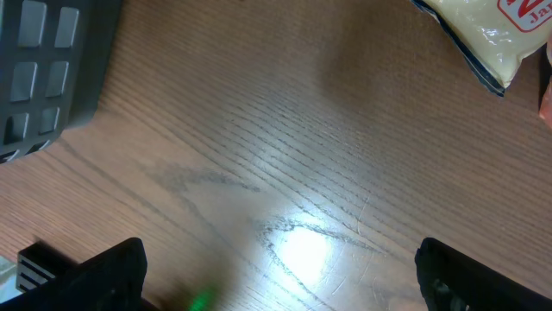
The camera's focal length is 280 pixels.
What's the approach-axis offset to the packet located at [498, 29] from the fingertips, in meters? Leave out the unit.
0.074
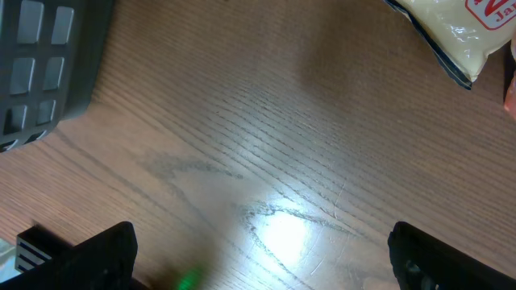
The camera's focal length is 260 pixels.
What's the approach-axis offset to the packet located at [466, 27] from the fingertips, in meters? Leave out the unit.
0.074
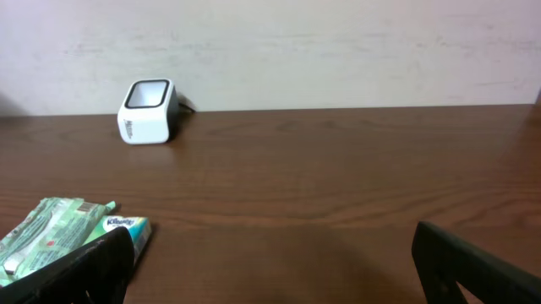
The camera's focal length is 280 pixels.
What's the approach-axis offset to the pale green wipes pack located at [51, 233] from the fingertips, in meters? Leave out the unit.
0.145
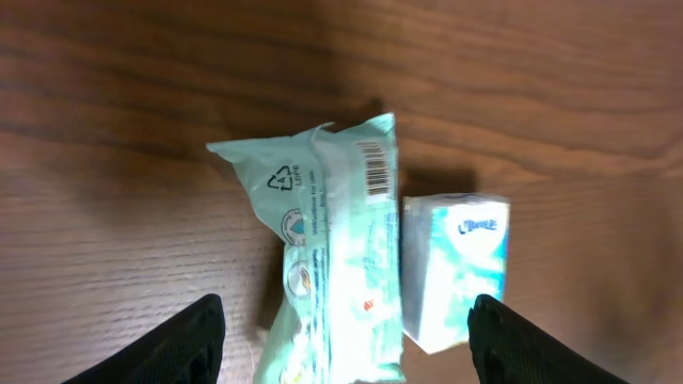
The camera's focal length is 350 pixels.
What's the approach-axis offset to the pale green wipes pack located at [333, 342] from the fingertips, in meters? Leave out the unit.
0.022
